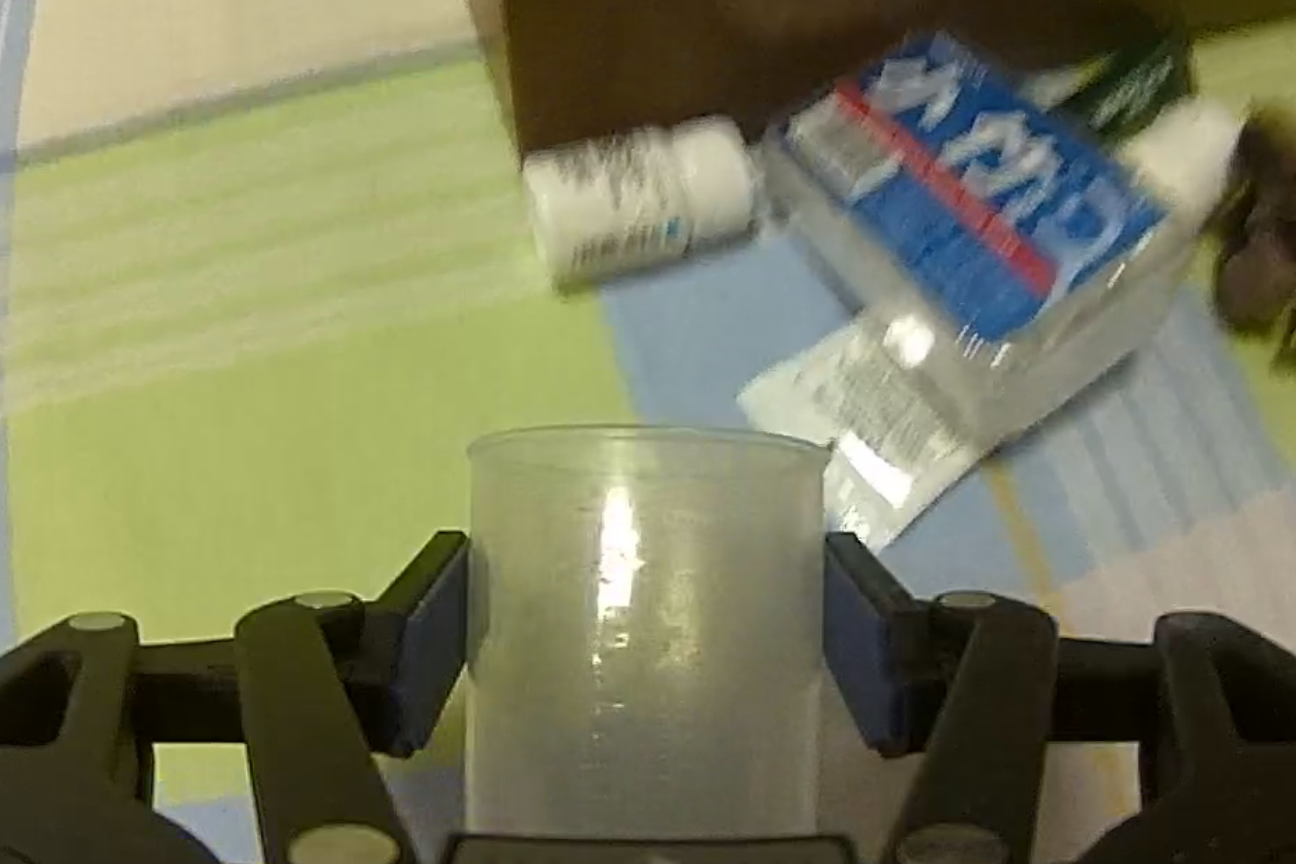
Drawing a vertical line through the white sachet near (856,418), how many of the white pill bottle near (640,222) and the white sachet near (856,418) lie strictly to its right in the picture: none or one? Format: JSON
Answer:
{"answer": "none"}
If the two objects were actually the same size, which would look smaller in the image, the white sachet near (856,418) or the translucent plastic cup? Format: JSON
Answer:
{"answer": "the white sachet"}
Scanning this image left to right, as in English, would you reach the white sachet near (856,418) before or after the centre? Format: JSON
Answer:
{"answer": "after"}
